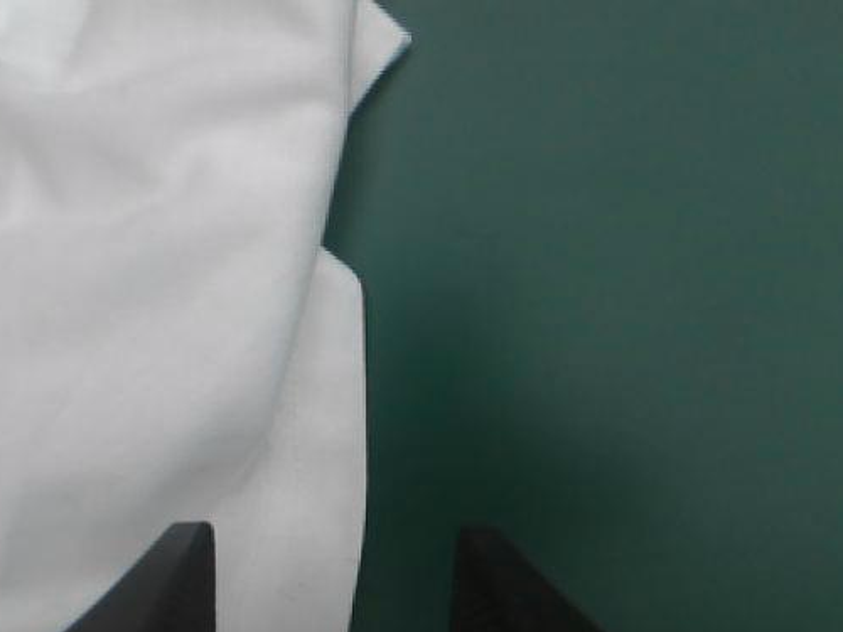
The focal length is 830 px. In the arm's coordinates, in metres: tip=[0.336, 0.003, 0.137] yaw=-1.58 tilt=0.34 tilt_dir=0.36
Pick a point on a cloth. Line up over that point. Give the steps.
Cloth: at (73, 319)
Where the gripper would land: (361, 506)
Offset right in the image ≈ -0.062 m
Offset up in the image ≈ 0.037 m
Image right, in the arm's axes = (cos(yaw), sin(yaw)) = (cos(-1.58), sin(-1.58)) = (-0.009, -1.000)
Image up, in the arm's axes = (-sin(yaw), cos(yaw)) = (1.000, -0.009)
Move = offset right × image right + offset up × image up = -0.062 × (-0.009, -1.000) + 0.037 × (1.000, -0.009) = (0.038, 0.062) m
New position = tip + move = (0.336, 0.003) + (0.038, 0.062) = (0.374, 0.065) m
Length of the move = √(0.038² + 0.062²) = 0.073 m
Lined up to begin with (within 0.02 m)? 0.073 ≥ 0.02, so no
